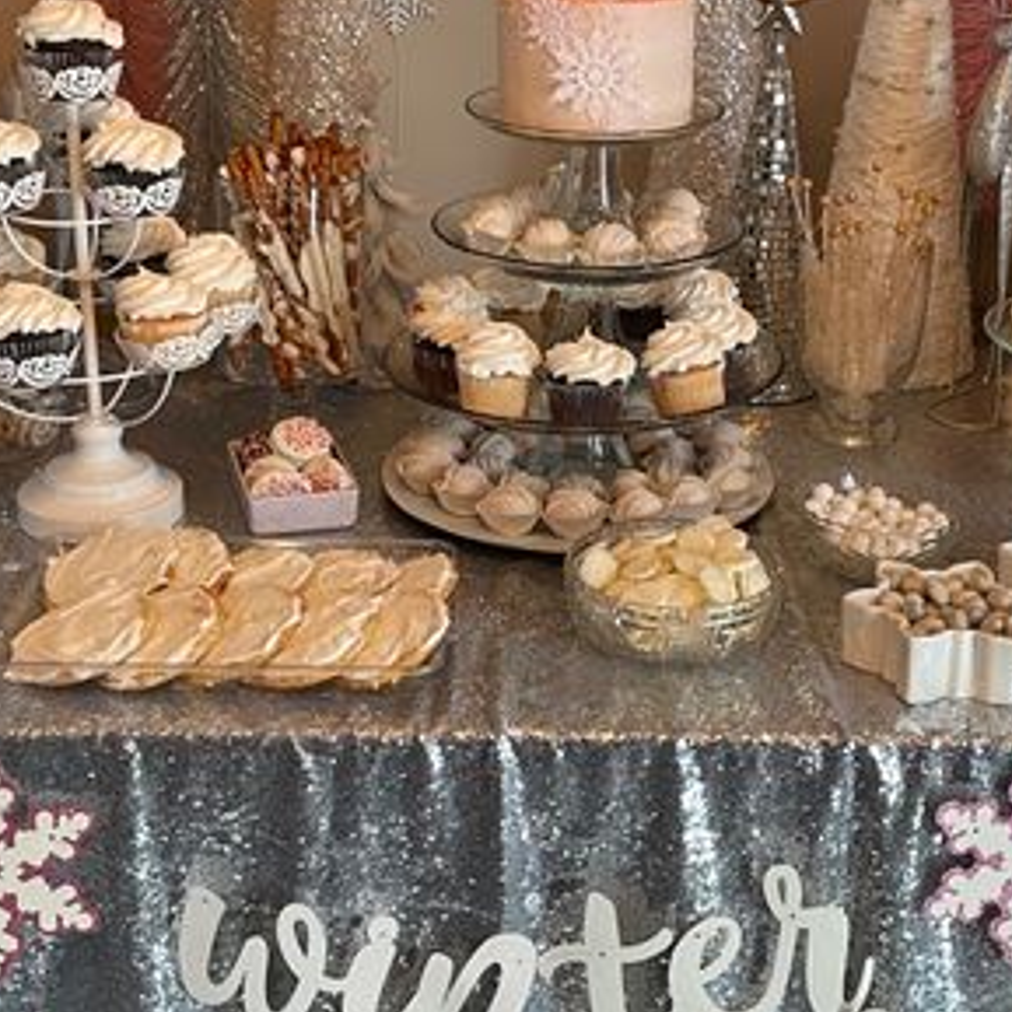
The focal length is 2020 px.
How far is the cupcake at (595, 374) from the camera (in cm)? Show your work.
Edges: (589, 331), (589, 429)
Physical size ≈ 8.0 cm
Apparent size = 429 - 331 = 98 px
Depth = focal length * physical size / apparent size = 2020 * 8.0 / 98 = 164.9 cm
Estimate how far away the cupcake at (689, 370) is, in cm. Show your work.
Edges: (684, 322), (684, 417)
Physical size ≈ 7.7 cm
Apparent size = 417 - 322 = 95 px
Depth = focal length * physical size / apparent size = 2020 * 7.7 / 95 = 163.7 cm
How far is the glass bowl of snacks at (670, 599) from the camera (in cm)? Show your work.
Edges: (566, 591), (777, 591)
Physical size ≈ 15.4 cm
Apparent size = 777 - 566 = 211 px
Depth = focal length * physical size / apparent size = 2020 * 15.4 / 211 = 147.4 cm
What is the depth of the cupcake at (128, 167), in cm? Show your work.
Edges: (134, 113), (134, 221)
Physical size ≈ 8.4 cm
Apparent size = 221 - 113 = 108 px
Depth = focal length * physical size / apparent size = 2020 * 8.4 / 108 = 157.1 cm
